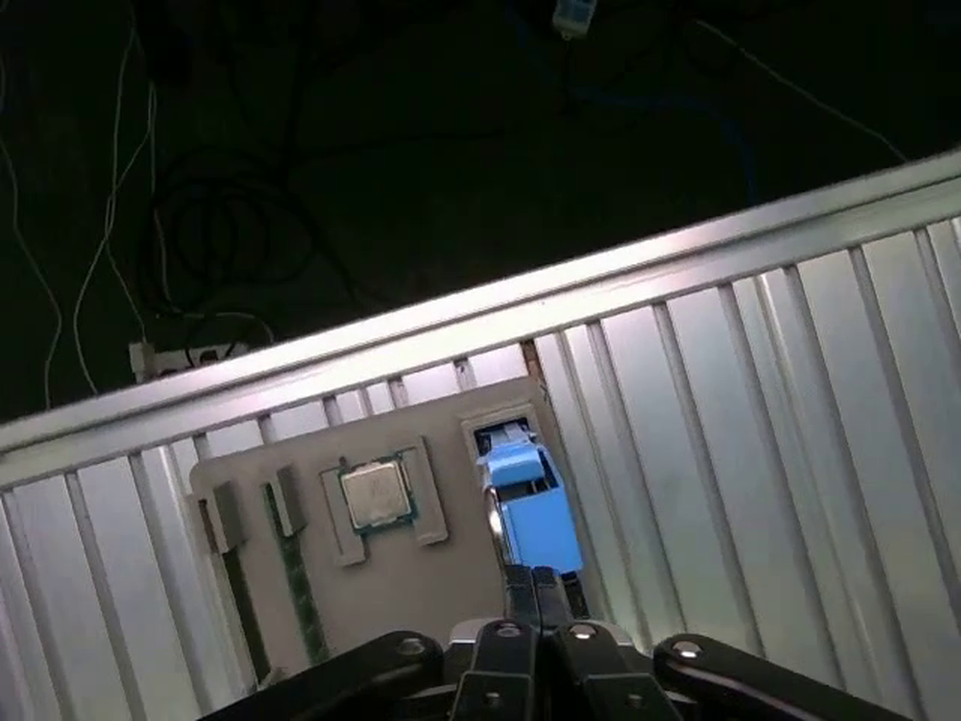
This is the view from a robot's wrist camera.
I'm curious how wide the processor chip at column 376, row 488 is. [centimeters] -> 3.3 cm
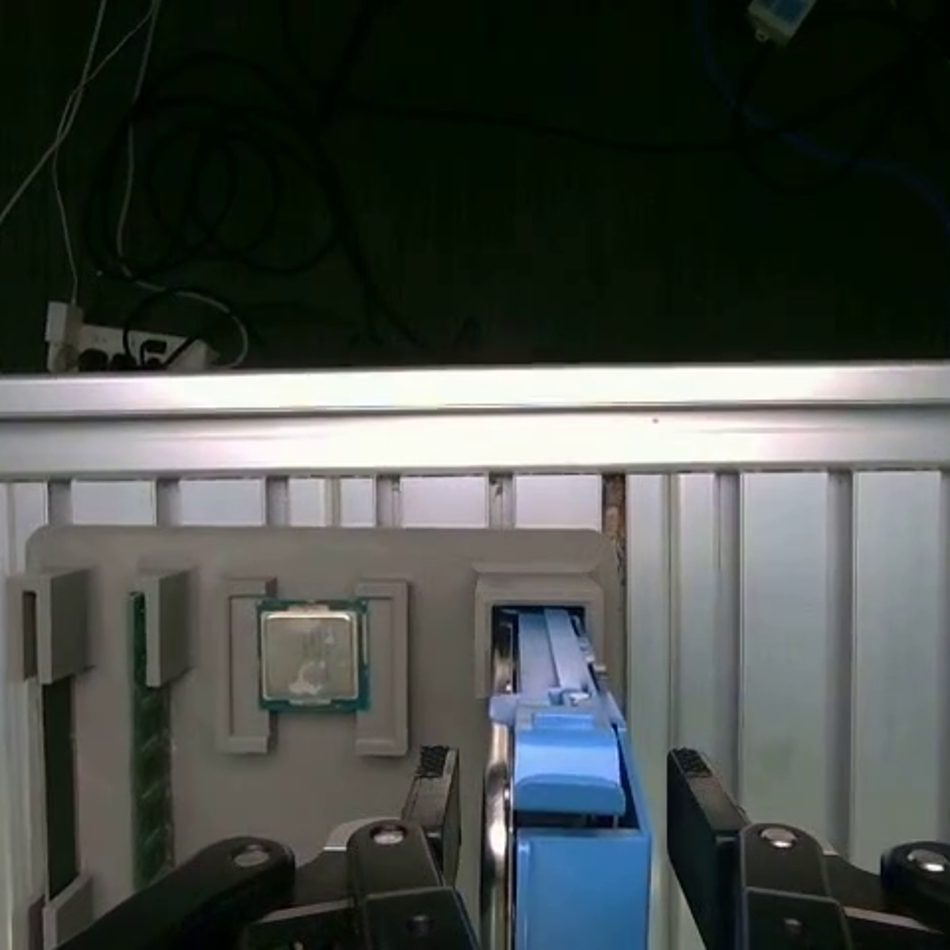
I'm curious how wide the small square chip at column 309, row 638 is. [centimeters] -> 3.5 cm
